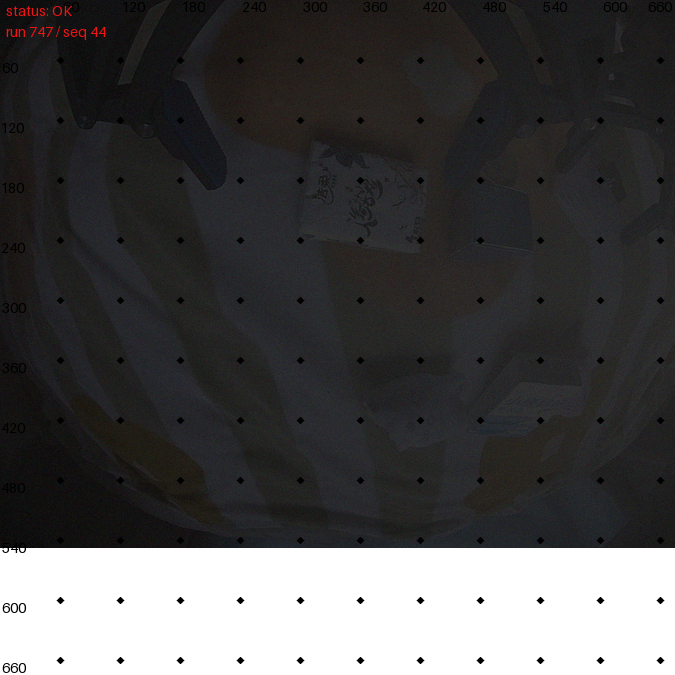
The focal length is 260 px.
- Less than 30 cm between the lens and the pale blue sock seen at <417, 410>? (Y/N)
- Y
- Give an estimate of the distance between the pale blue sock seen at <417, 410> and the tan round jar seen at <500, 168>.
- 14.8 cm
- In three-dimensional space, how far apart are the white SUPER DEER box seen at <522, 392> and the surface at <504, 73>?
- 17.6 cm
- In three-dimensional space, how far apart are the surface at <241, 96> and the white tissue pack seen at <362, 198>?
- 9.2 cm
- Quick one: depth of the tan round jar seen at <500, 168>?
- 11.6 cm
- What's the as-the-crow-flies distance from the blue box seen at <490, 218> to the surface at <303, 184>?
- 9.3 cm
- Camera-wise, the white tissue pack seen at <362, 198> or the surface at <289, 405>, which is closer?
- the white tissue pack seen at <362, 198>
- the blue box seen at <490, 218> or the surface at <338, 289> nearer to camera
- the blue box seen at <490, 218>
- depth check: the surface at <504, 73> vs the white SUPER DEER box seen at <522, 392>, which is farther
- the white SUPER DEER box seen at <522, 392>
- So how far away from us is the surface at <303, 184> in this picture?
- 12.1 cm
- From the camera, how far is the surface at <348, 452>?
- 18.7 cm
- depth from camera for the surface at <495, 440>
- 17.5 cm
